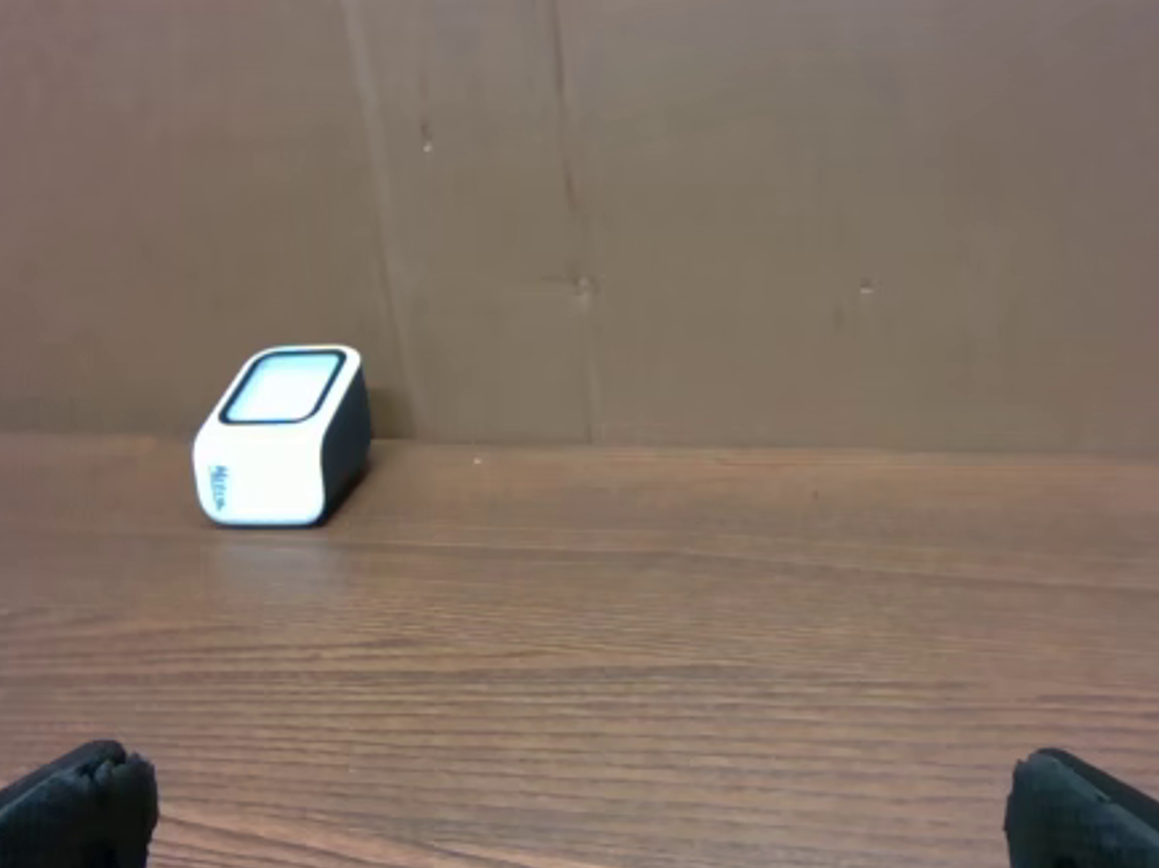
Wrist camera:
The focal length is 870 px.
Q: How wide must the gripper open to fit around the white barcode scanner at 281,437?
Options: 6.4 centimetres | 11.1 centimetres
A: 11.1 centimetres
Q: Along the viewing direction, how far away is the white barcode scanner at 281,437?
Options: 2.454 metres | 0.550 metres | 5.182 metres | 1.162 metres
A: 0.550 metres
